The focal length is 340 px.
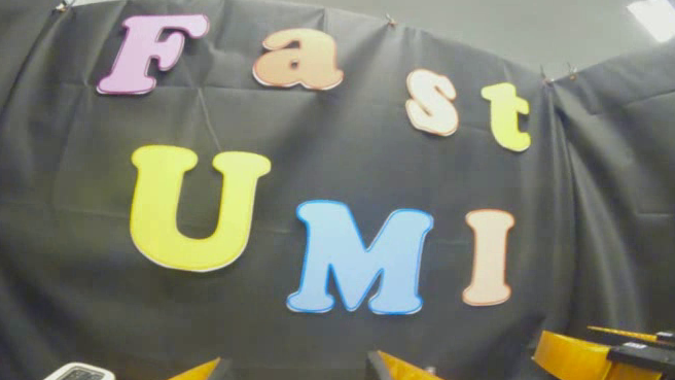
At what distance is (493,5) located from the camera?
74.00 inches

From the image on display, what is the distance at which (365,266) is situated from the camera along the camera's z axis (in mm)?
850

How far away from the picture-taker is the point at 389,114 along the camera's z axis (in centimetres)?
95.1

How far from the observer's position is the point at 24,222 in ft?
1.935

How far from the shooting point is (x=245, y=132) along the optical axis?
2.748 ft

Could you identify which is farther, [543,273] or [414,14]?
[414,14]

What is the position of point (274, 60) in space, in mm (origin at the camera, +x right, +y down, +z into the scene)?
(-179, -454, 924)

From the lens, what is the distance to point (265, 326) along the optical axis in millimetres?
764

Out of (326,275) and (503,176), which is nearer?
(326,275)

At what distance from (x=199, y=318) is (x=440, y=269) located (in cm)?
69.1

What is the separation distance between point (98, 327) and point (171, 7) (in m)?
1.188

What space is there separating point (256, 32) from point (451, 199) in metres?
0.839

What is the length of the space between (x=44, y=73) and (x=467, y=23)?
262.6 cm

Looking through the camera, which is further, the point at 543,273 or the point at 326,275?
the point at 543,273

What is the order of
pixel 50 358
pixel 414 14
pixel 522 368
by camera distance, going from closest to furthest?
1. pixel 50 358
2. pixel 522 368
3. pixel 414 14

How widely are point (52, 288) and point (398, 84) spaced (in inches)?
48.34

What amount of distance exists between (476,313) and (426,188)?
0.479 m

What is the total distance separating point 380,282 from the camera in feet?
2.822

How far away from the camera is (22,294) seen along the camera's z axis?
0.555 m

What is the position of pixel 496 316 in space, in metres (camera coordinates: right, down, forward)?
(0.546, 0.454, 0.929)

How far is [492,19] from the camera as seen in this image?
1988 millimetres

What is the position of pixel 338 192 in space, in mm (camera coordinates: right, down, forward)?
(2, 6, 868)

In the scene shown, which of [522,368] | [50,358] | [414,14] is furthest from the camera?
[414,14]
